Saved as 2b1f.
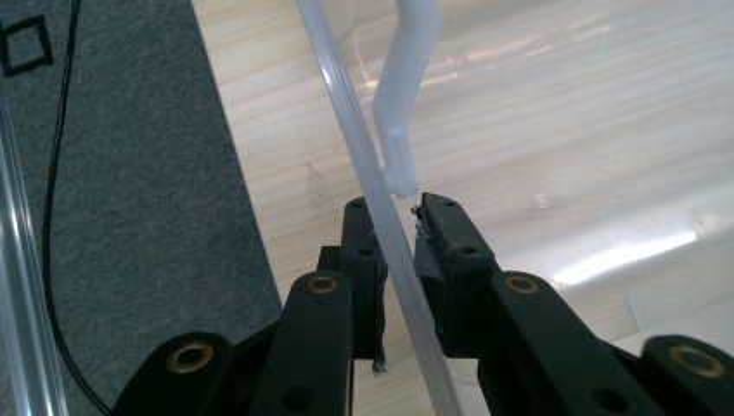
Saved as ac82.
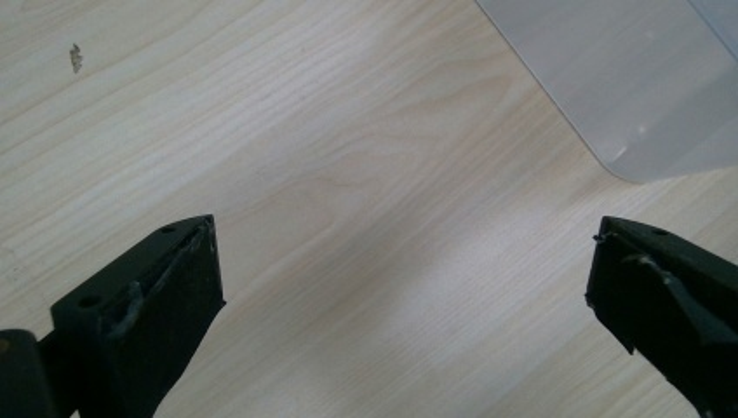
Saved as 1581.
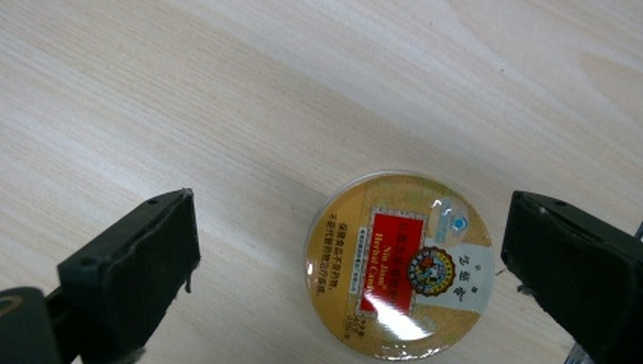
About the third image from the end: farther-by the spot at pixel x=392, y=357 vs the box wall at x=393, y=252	0.079 m.
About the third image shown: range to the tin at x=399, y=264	0.115 m.
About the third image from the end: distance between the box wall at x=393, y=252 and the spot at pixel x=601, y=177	0.137 m.
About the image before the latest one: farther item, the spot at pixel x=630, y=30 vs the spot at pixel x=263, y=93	The spot at pixel x=263, y=93.
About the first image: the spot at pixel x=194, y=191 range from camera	0.792 m.
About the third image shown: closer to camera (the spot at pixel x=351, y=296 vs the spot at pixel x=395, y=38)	The spot at pixel x=351, y=296.
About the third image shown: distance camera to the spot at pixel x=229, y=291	0.143 m.
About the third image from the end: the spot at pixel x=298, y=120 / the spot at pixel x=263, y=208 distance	0.044 m.
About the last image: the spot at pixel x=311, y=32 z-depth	0.143 m.
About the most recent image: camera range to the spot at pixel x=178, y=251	0.080 m.
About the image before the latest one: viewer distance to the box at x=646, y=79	0.159 m.
